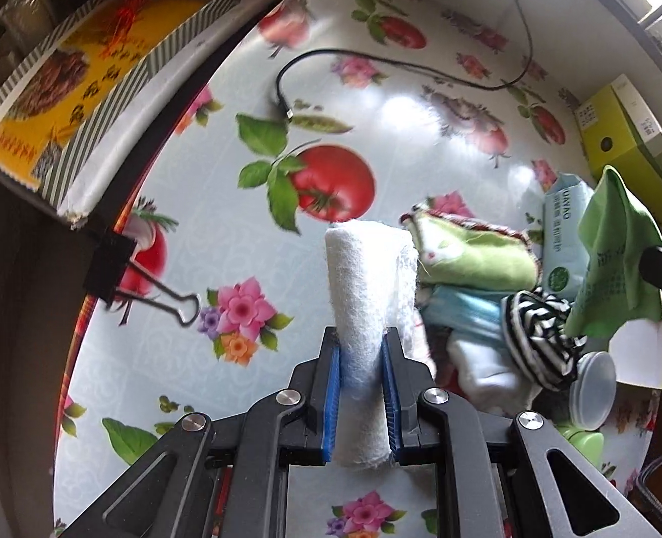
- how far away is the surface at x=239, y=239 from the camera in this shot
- 0.208 m
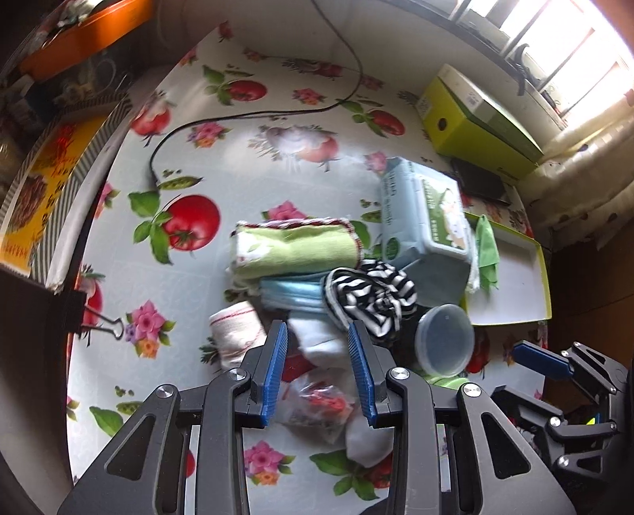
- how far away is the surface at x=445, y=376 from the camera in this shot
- 0.185 m
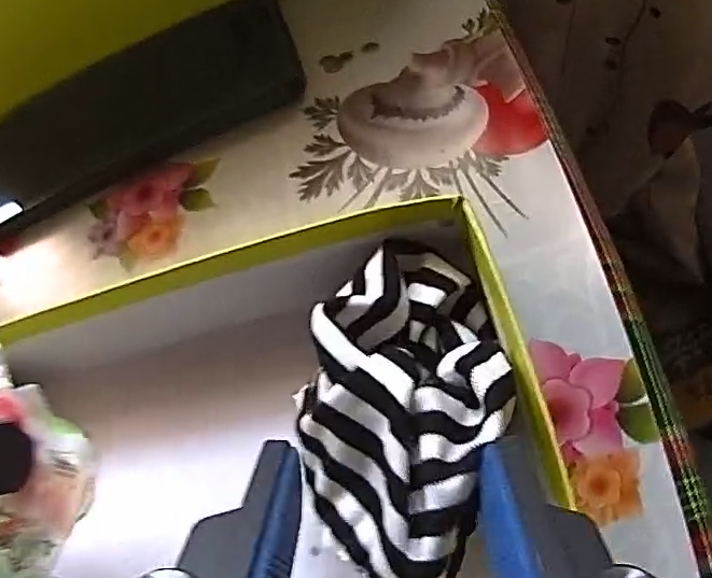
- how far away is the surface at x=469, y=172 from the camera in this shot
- 0.223 m
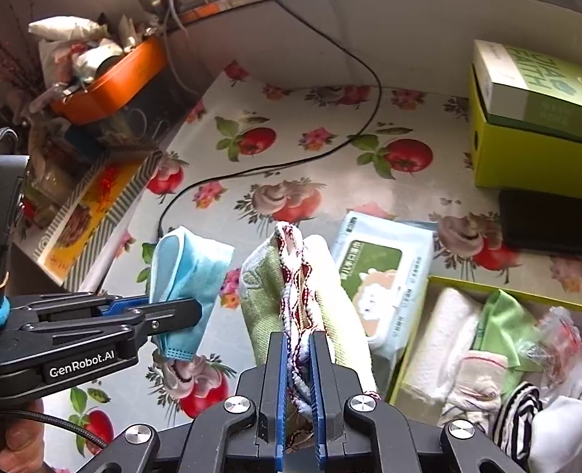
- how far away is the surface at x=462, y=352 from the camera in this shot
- 0.230 m
